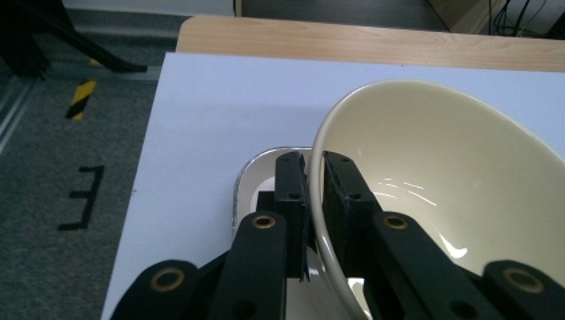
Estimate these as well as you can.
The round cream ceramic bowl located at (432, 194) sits 0.16 m from the camera.
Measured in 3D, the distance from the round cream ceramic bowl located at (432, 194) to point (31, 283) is 0.87 m.
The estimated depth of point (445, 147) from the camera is 0.15 m.
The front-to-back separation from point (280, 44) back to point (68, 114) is 0.67 m.
